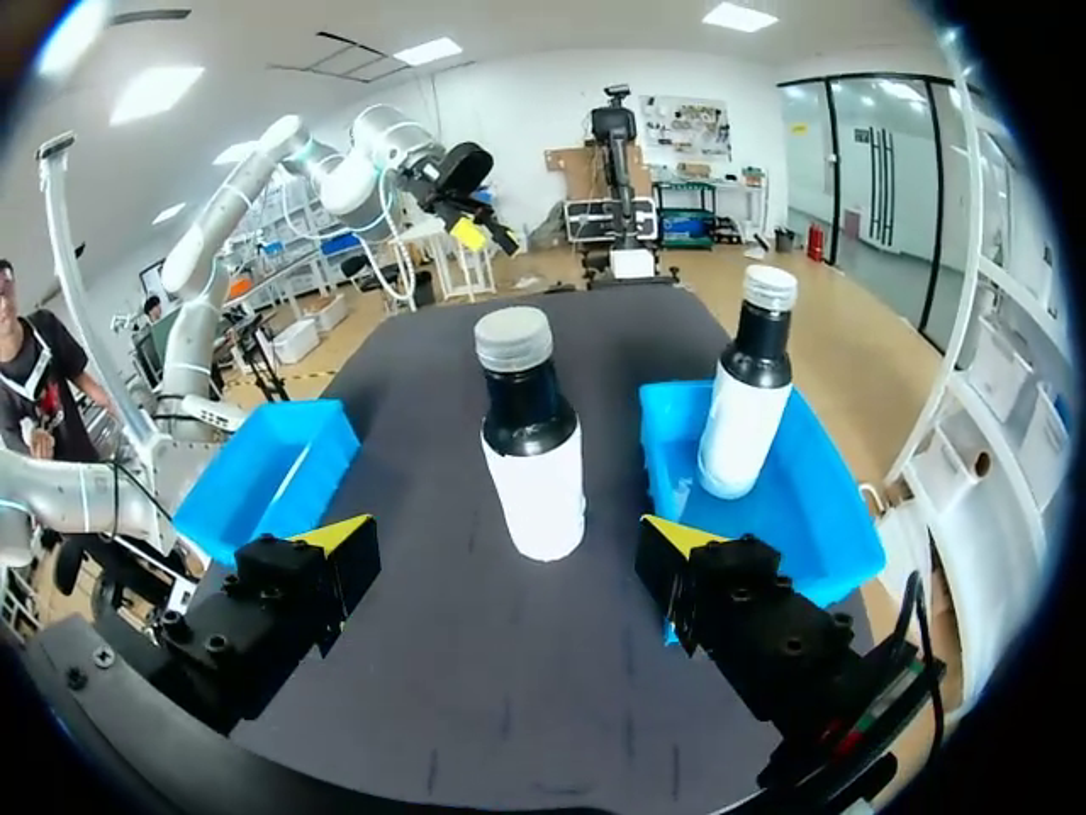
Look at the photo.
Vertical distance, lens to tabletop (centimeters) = 27.4
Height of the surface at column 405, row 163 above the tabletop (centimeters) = 31.6
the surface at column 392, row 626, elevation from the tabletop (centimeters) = 0.0
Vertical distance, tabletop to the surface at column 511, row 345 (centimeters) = 19.1
